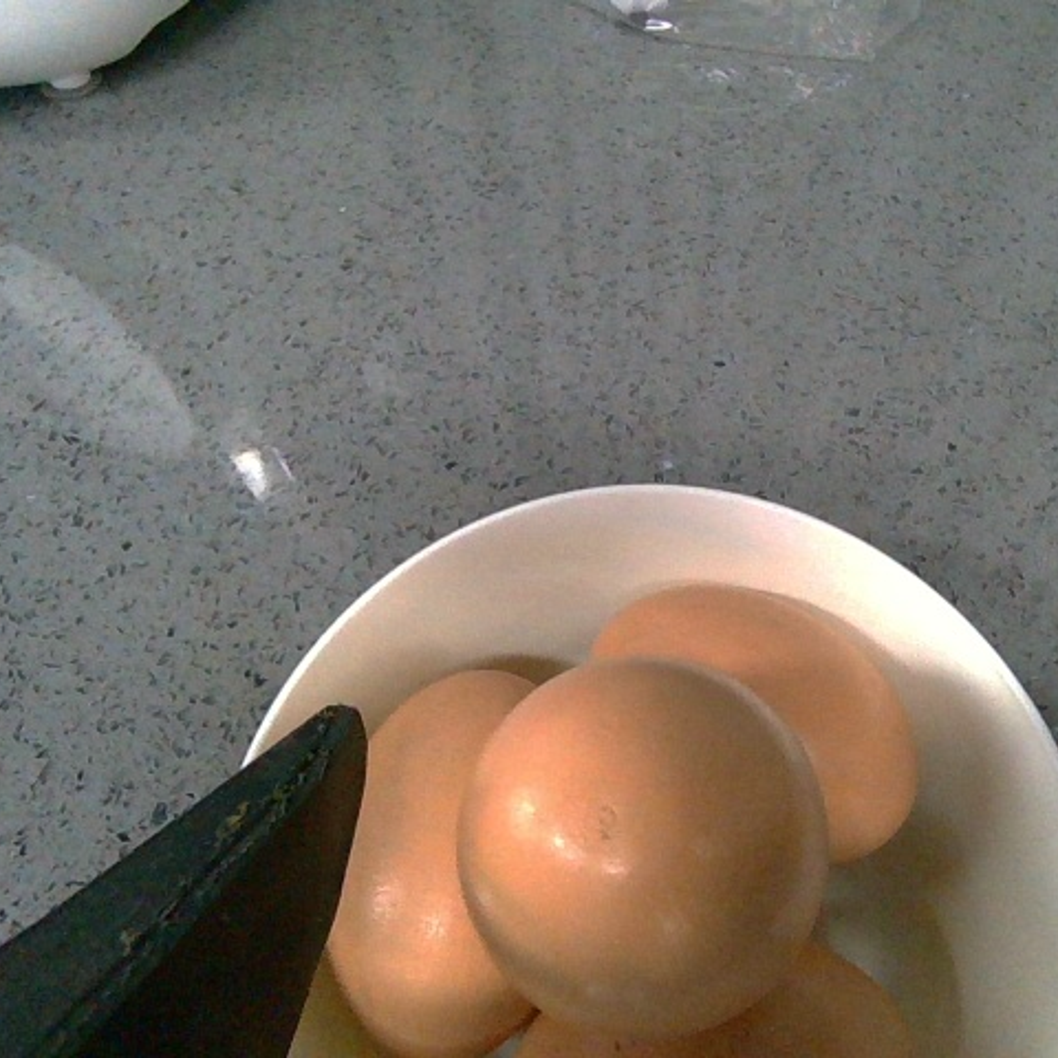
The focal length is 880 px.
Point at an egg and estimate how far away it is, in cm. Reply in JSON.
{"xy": [642, 827], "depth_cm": 8.4}
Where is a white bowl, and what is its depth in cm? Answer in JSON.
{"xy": [530, 583], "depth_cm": 14.5}
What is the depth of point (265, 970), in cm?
7.9
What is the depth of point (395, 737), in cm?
12.9
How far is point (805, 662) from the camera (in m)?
0.134
